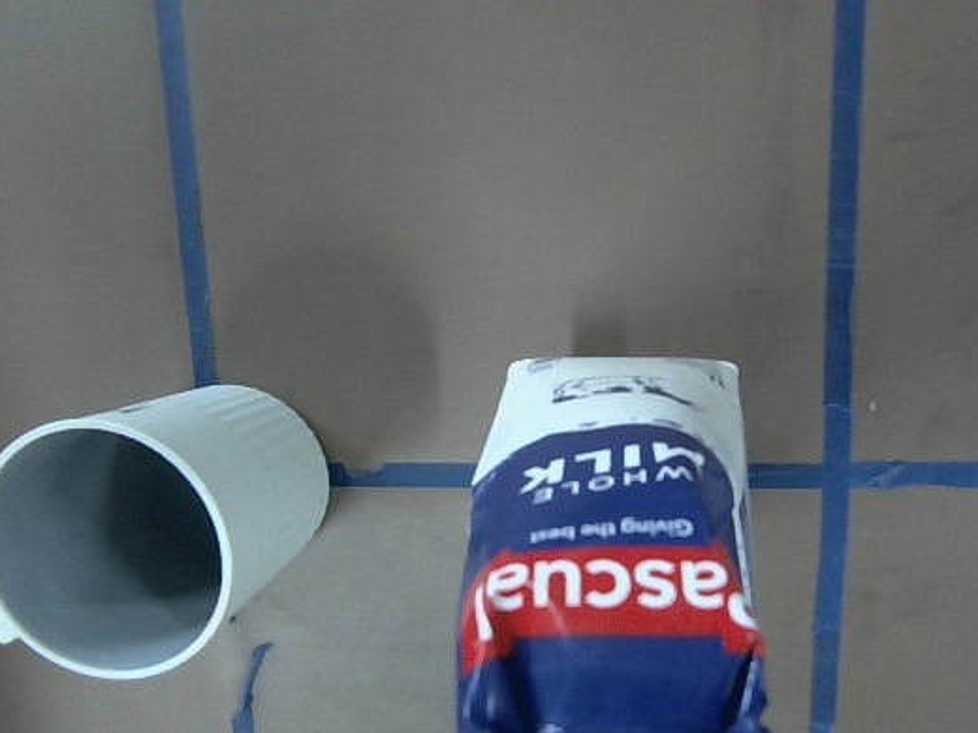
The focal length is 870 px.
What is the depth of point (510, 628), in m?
0.14
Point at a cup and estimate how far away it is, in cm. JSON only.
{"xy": [132, 525], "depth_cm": 33.6}
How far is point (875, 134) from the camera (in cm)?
30.1
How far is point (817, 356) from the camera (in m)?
0.32
